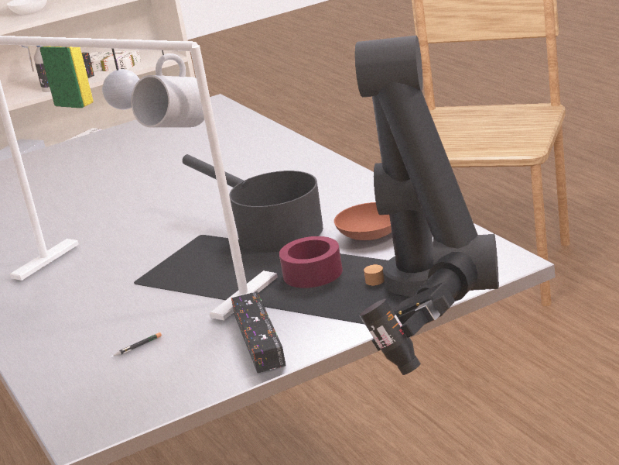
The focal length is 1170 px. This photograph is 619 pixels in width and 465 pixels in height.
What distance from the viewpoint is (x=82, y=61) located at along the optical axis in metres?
2.049

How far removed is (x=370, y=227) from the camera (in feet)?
7.289

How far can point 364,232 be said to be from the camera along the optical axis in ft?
7.009

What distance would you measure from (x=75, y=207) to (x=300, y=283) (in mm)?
735

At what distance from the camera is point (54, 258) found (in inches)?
91.10

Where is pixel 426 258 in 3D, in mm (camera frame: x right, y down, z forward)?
(195, 43, 1947)

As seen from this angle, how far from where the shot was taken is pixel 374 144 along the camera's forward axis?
470.0 centimetres

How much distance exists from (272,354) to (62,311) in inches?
19.59

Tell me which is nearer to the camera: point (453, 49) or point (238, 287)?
point (238, 287)

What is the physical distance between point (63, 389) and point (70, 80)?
54.9 cm

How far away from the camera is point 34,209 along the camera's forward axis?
2.265 meters

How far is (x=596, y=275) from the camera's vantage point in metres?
3.440

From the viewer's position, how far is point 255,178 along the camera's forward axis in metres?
2.298

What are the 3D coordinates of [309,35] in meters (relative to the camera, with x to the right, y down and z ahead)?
(-0.002, -1.070, 6.366)

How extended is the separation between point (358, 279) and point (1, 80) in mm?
2086

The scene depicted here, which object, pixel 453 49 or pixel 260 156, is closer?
pixel 260 156

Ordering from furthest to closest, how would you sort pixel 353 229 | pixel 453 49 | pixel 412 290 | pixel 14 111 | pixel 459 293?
pixel 453 49, pixel 14 111, pixel 353 229, pixel 412 290, pixel 459 293

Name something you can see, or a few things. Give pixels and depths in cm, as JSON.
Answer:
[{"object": "cylinder", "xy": [374, 275], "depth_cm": 200.2}, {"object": "pot", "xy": [274, 219], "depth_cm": 216.3}]
